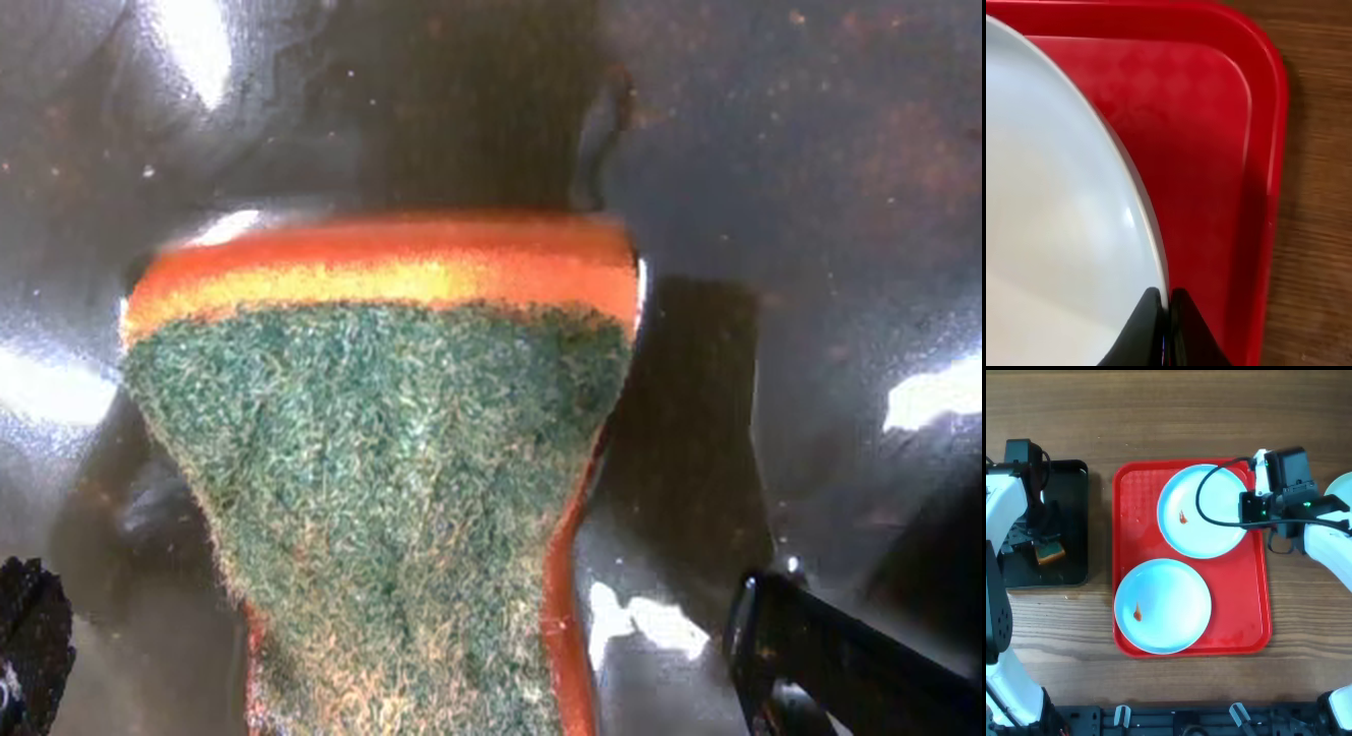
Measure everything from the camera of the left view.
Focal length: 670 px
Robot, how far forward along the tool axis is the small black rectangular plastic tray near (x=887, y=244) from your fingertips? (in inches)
0.3 in from the fingertips.
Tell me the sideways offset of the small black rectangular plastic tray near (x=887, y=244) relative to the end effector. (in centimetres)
Probably 6.1 cm to the right.
